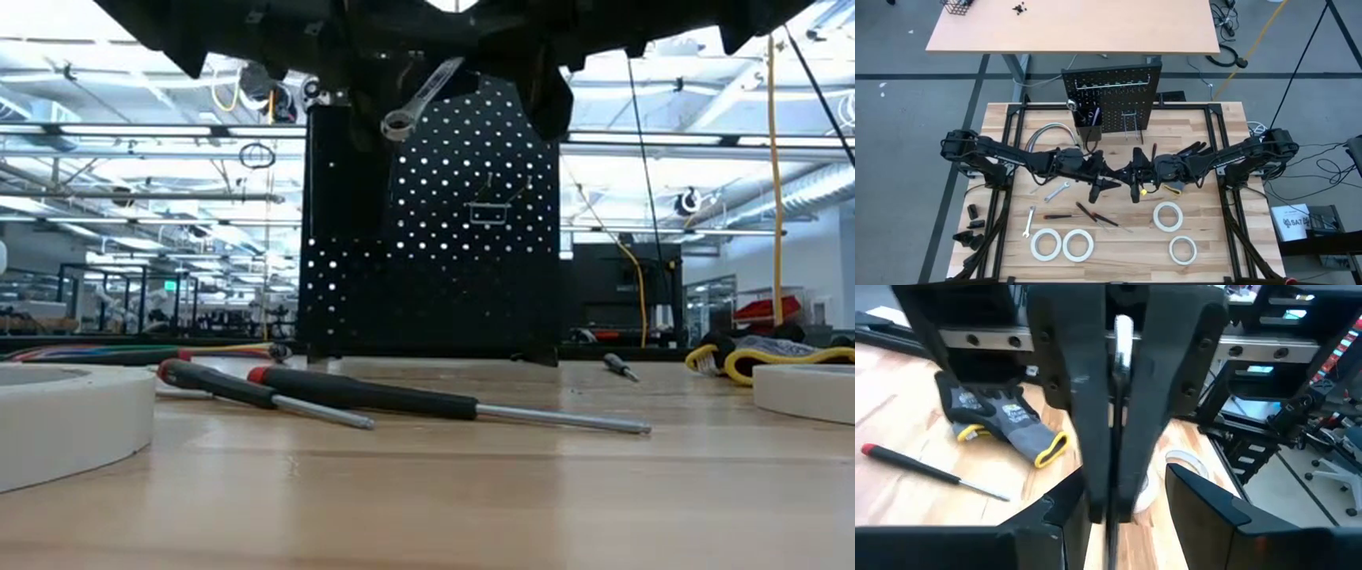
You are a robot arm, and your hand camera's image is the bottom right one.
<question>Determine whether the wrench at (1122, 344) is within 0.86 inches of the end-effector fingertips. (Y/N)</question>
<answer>N</answer>
